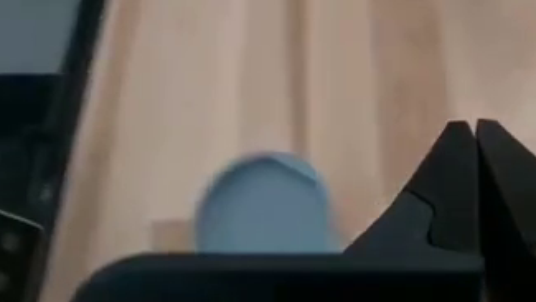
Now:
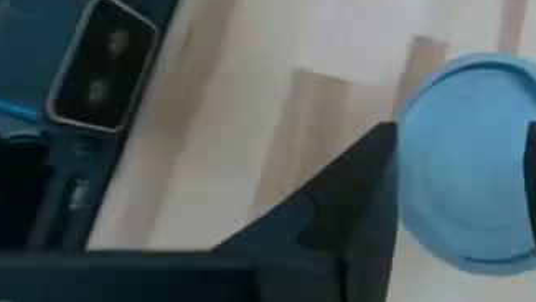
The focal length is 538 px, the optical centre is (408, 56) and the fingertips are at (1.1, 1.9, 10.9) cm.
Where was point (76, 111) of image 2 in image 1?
out of view
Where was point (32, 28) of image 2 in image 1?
out of view
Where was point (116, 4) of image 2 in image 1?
[4, 215]
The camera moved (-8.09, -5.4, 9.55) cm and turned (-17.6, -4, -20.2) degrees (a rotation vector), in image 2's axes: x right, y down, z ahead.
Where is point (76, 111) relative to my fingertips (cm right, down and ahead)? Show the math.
Match in image 1: out of view, so can't triangulate
Depth by eye ≈ 15.8 cm
Right of the camera ≈ -9.9 cm
Down from the camera ≈ 1.6 cm
From the fingertips = (right, down, depth) - fingertips = (-9.9, 1.6, 15.8) - (1.1, 1.9, 10.9) = (-11.0, -0.3, 4.9) cm
Between the fingers? no
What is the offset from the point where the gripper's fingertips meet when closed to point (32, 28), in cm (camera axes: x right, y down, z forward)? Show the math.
Match in image 1: out of view, so can't triangulate
Depth by eye ≈ 14.8 cm
Right of the camera ≈ -10.5 cm
Down from the camera ≈ -0.8 cm
From the fingertips = (right, down, depth) - fingertips = (-10.5, -0.8, 14.8) - (1.1, 1.9, 10.9) = (-11.6, -2.7, 3.9) cm
Between the fingers? no
